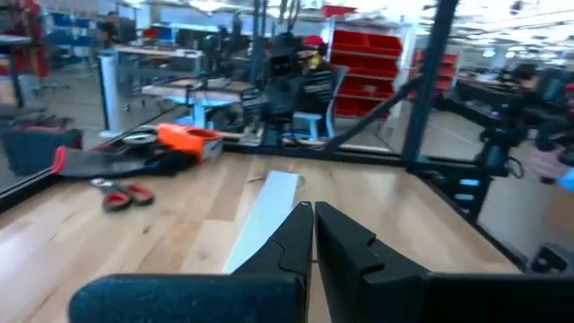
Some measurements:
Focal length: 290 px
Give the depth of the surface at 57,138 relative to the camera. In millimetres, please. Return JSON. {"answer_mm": 2516}
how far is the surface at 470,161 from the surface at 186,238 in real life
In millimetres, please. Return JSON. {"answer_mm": 752}
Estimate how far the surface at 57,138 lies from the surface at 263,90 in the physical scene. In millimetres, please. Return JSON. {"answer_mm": 2779}
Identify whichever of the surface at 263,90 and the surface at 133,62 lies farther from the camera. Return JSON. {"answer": "surface at 133,62"}
